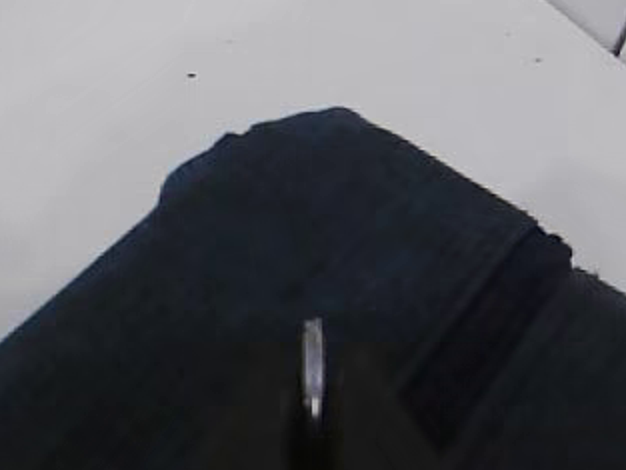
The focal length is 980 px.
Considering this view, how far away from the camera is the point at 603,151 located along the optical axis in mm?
405

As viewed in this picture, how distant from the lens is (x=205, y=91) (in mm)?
417

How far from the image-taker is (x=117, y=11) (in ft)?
1.45

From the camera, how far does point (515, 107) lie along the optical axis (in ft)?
1.37

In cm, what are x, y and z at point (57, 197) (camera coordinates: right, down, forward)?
(-10.0, -1.5, 38.4)

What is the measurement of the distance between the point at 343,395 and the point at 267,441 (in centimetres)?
1.3

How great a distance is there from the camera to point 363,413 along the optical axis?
0.10 metres

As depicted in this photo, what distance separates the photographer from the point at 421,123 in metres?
0.41

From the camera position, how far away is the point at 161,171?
393mm

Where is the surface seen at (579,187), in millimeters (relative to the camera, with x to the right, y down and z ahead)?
(107, -19, 394)

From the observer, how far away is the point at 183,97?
41.4cm

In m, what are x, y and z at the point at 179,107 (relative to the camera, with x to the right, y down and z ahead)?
(-0.056, -0.054, 0.411)

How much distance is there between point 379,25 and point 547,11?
0.258 feet

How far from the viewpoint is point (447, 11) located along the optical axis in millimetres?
448

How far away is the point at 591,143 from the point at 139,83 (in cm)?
19.2
